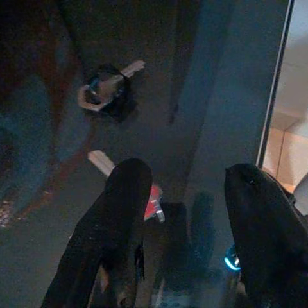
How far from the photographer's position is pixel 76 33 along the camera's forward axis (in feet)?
0.623

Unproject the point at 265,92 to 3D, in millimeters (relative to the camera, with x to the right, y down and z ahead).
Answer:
(75, -41, 173)

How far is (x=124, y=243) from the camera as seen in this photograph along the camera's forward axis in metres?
0.064

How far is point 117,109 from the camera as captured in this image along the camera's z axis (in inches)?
6.73

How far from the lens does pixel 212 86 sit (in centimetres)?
17.4

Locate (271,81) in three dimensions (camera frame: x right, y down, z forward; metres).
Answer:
(0.080, -0.049, 0.175)

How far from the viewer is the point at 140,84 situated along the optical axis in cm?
17.4

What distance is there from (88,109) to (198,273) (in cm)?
11.9

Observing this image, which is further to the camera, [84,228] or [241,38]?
[241,38]

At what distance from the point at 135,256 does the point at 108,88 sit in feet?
0.406

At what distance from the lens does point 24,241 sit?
0.156m

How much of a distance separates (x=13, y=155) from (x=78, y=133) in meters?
0.045

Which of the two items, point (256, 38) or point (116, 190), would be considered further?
point (256, 38)

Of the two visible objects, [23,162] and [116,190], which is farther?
[23,162]

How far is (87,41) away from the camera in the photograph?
187 mm

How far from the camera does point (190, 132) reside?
0.545ft

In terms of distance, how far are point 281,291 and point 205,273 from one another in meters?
0.088
